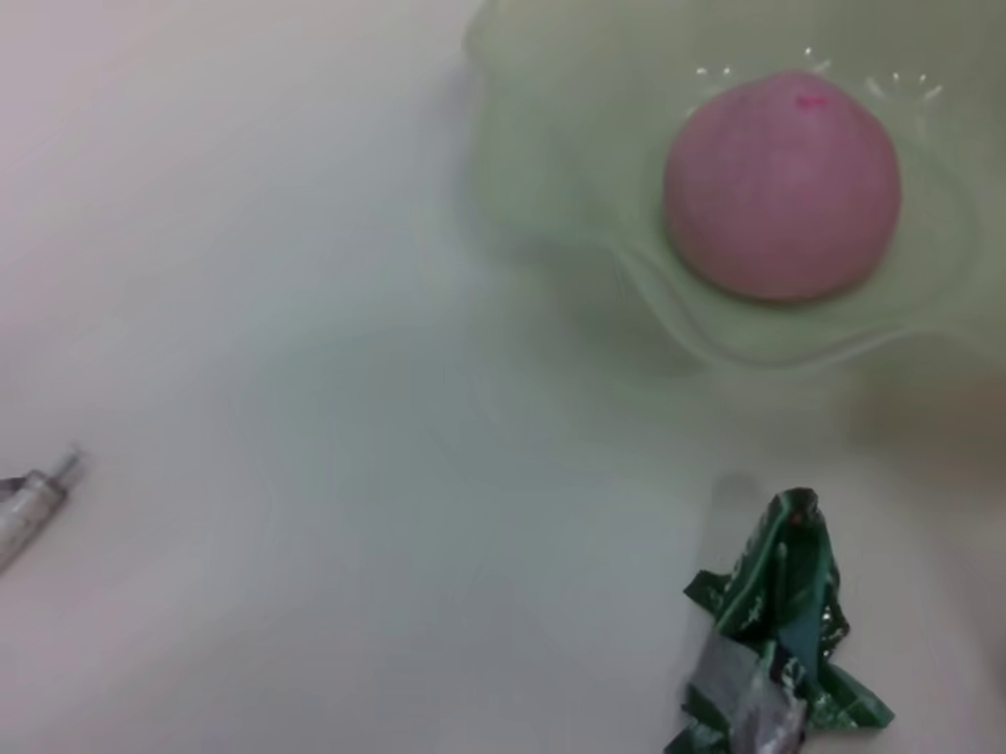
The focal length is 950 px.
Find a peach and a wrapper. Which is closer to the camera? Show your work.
Peach: at (782, 184), depth ≈ 25.0 cm
Wrapper: at (778, 644), depth ≈ 20.3 cm
Depths: 20.3 < 25.0
Answer: wrapper
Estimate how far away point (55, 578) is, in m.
0.236
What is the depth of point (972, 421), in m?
0.254
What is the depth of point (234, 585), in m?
0.233
